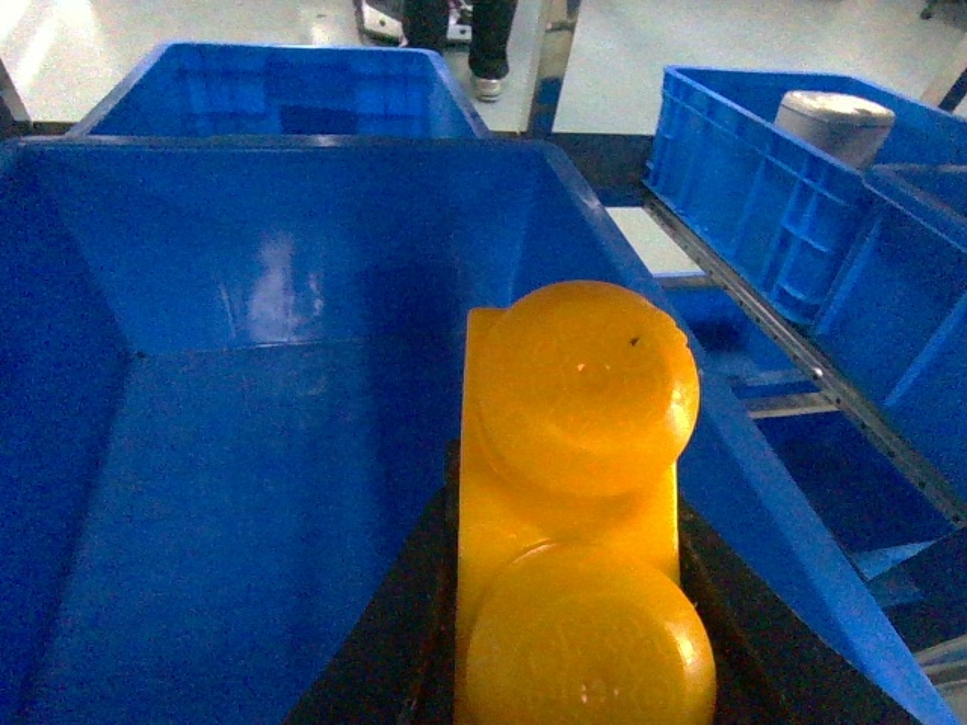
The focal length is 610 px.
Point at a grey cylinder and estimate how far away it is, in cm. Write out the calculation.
Position in the image: (834, 123)
Endpoints: (783, 95), (882, 144)
Span in the image = √((882 - 783)² + (144 - 95)²) = 110 px
Physical span ≈ 14.1 cm
Depth = focal length × physical span / span in the image = 610 × 14.1 / 110 = 78.2 cm
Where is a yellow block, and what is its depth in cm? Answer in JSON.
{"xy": [582, 393], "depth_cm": 6.8}
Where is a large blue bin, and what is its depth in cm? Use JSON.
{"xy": [244, 455], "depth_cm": 42.4}
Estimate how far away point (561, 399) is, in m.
0.068
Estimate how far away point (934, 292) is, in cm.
47.4
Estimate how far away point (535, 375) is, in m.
0.070
